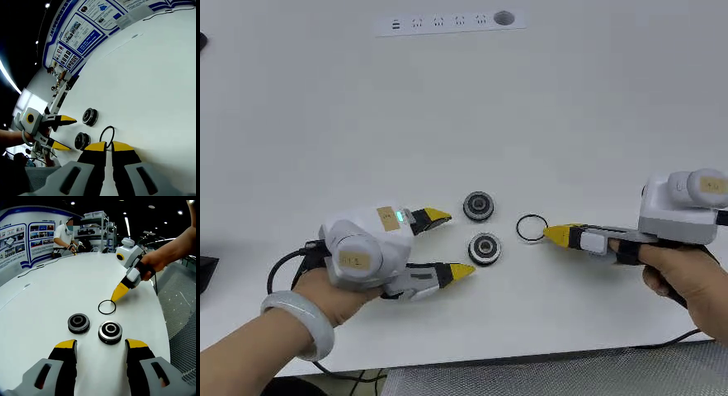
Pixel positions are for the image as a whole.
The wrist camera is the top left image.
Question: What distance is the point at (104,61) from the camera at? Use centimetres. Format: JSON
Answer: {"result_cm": 41.2}

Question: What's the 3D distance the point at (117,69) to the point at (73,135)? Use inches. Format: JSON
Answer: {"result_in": 9.7}

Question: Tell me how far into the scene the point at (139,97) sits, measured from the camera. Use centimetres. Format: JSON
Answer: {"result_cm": 13.2}

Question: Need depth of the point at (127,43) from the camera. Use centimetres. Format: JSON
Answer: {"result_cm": 32.2}

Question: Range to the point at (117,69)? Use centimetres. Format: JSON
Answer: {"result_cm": 25.3}

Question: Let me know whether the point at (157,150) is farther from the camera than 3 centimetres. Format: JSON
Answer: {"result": true}

